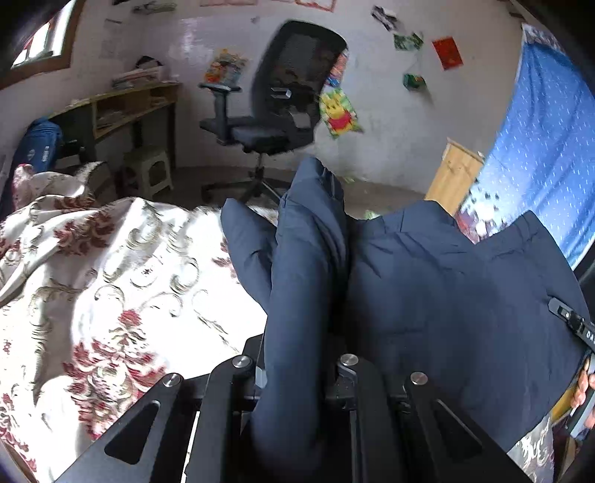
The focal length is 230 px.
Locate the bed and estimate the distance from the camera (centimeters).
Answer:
(112,282), 28.1 centimeters

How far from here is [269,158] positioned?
1735 millimetres

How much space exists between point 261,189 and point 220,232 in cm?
84.2

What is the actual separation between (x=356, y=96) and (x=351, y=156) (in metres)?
0.56

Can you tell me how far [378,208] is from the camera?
163.5cm

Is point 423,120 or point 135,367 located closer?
point 135,367

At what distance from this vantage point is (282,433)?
5.7cm

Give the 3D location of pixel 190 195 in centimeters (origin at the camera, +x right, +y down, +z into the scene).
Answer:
(-65.3, -40.0, 130.6)

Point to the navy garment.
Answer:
(428, 282)

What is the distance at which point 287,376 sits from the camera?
0.232 ft

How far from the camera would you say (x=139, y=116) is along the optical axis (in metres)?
0.74

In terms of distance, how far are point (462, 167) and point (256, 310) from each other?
140.8 cm

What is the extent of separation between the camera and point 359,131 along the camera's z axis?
165.8cm

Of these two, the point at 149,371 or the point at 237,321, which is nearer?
the point at 149,371

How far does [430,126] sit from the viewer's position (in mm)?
1636

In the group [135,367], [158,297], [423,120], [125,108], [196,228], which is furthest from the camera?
[423,120]

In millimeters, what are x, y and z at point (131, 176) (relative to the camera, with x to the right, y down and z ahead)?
(-1018, -514, 1095)

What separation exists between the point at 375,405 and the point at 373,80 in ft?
6.71

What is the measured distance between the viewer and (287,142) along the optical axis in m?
0.88
